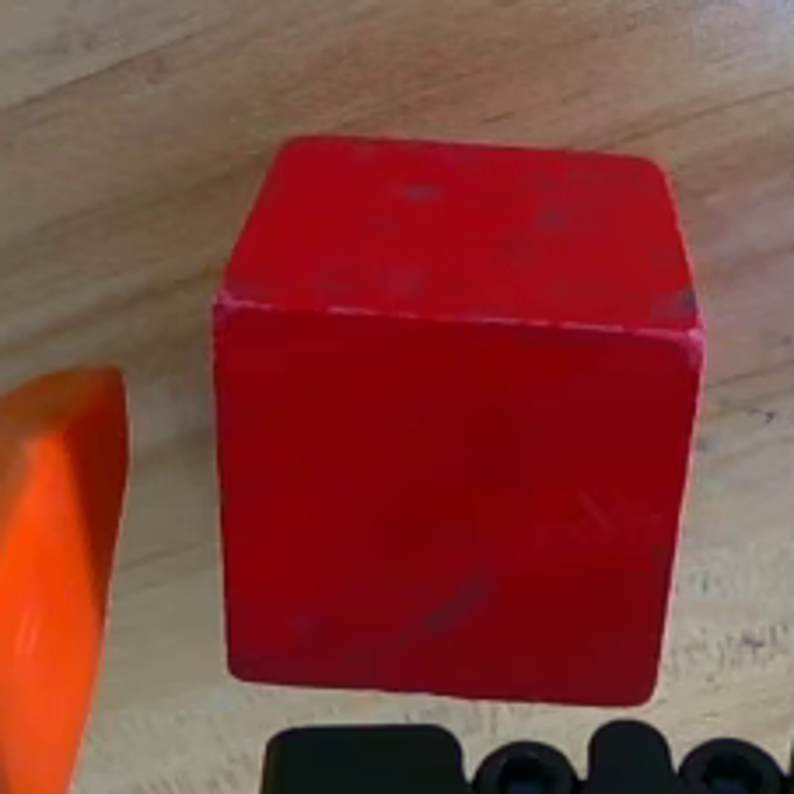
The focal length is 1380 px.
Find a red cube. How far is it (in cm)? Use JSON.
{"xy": [456, 417], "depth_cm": 10.9}
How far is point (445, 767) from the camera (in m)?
0.08
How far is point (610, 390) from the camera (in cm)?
10.7
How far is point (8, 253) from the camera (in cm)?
15.4
